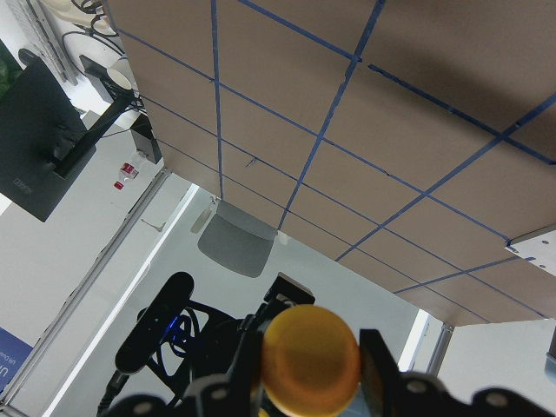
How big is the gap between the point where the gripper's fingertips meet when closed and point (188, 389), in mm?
58

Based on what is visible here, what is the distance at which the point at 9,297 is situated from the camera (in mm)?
2253

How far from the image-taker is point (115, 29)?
0.824 meters

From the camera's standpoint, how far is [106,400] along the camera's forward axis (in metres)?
0.289

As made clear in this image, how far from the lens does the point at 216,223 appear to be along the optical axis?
224.5cm

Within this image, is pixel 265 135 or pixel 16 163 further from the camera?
pixel 16 163

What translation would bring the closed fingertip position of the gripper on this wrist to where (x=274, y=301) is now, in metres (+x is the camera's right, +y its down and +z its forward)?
(-0.016, -0.005, 0.071)

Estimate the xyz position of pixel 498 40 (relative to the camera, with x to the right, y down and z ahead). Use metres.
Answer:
(0.244, -0.188, 0.454)

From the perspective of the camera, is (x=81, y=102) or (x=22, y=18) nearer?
(x=22, y=18)

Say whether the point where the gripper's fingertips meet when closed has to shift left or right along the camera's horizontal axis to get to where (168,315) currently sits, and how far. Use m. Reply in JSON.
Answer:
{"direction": "left", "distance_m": 0.099}

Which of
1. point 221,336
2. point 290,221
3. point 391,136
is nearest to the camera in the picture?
point 221,336

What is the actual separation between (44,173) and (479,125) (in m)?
1.148

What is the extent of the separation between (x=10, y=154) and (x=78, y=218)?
147.0 centimetres

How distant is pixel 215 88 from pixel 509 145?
55.7 cm

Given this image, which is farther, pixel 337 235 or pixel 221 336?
pixel 337 235

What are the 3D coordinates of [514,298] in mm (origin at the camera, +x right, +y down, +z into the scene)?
(590, 236, 1019)

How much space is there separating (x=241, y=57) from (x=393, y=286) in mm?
997

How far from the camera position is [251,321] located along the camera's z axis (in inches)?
9.47

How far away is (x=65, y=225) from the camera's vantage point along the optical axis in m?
2.362

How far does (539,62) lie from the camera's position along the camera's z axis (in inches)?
17.78

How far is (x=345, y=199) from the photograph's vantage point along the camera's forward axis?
39.16 inches

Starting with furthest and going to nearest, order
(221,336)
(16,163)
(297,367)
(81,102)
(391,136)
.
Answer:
(81,102)
(16,163)
(391,136)
(221,336)
(297,367)

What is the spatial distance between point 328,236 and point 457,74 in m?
0.820

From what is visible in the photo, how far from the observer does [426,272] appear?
1.156 metres

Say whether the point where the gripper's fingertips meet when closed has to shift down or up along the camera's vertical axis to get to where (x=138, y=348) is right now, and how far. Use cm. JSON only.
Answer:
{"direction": "down", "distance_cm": 4.2}

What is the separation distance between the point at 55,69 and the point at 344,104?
103.0 cm

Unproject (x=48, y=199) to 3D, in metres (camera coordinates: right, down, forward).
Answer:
(-0.731, -0.020, 1.247)
